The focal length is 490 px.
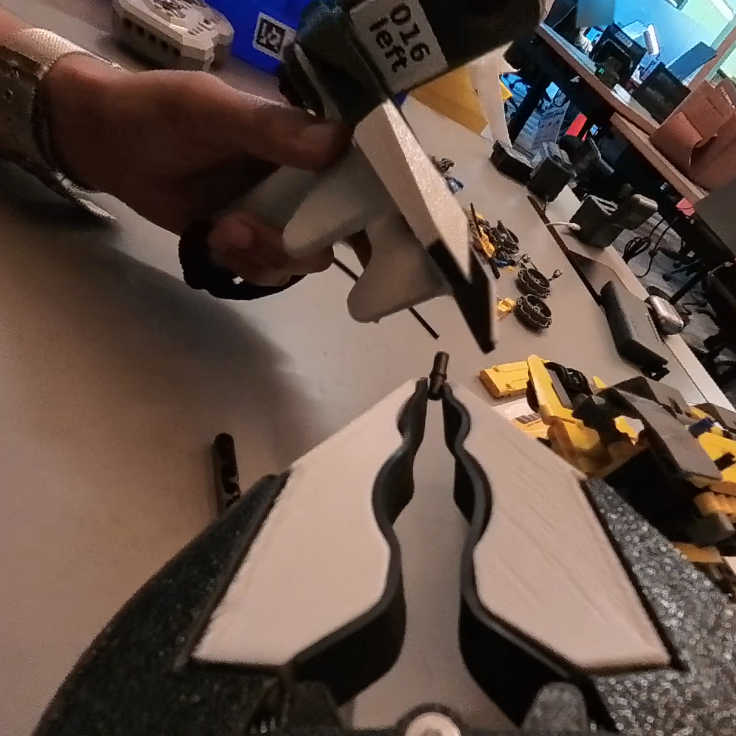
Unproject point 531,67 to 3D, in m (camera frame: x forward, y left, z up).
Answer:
(3.437, -1.136, 1.983)

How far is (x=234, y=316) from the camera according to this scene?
0.290 meters

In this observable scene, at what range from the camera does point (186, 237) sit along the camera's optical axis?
0.253 metres

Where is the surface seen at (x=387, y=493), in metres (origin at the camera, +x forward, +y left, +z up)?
(0.093, -0.004, -0.025)

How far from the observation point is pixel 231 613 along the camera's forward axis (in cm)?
6.9

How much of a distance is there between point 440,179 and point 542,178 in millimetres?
638

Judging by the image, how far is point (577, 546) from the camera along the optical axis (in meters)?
0.073

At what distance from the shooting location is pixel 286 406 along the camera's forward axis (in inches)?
10.20

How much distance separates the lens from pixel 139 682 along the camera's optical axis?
0.202ft

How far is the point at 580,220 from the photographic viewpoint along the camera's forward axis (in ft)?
2.284

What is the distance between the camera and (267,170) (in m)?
0.241

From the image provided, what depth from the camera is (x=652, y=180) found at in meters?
2.054

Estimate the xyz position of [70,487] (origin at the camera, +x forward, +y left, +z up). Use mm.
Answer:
(193, 106, -46)

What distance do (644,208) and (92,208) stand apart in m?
0.642

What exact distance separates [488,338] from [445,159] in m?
0.492
